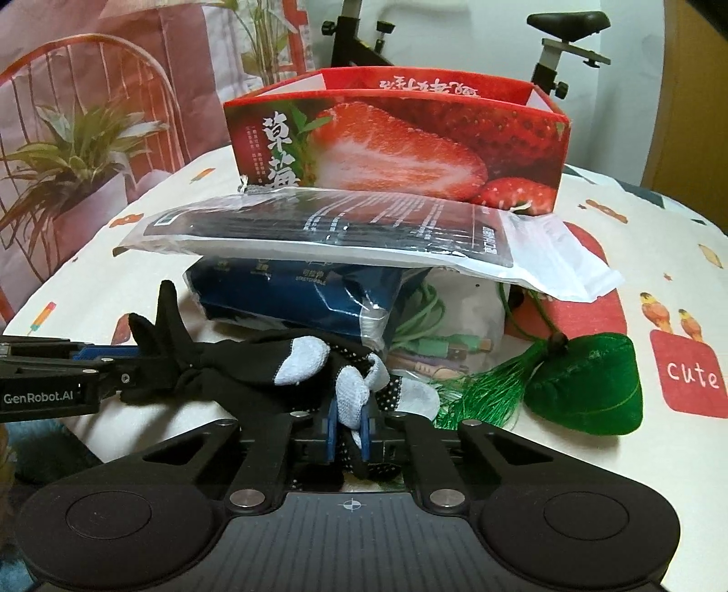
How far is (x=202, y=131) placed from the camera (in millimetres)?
536

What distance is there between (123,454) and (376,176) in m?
0.29

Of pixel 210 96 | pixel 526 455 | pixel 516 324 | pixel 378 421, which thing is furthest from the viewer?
pixel 210 96

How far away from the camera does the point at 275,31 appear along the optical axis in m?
0.58

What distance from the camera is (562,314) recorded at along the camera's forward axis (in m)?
0.22

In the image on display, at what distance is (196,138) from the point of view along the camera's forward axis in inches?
20.93

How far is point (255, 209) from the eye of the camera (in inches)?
7.64

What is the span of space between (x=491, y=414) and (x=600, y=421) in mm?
62

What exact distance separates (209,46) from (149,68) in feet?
0.50

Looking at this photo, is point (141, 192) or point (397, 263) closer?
point (397, 263)

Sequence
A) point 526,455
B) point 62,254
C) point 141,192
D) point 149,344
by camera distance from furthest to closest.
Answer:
point 141,192 → point 62,254 → point 149,344 → point 526,455

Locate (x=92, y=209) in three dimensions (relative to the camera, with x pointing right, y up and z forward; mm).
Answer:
(-376, 161, 377)

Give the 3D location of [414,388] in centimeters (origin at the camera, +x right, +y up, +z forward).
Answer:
(3.4, -3.5, 16.6)

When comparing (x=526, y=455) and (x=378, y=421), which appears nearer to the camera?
(x=526, y=455)

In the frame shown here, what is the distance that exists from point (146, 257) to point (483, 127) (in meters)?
0.35

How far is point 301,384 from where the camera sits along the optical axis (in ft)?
0.49

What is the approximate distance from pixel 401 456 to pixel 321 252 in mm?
100

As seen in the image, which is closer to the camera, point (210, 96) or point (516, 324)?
point (516, 324)

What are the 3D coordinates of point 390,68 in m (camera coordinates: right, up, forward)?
(0.058, 0.342, 0.370)

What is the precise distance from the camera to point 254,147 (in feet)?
0.96

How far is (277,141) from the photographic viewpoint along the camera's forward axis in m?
0.28

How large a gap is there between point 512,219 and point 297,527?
223 millimetres

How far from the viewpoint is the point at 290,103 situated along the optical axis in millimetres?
247
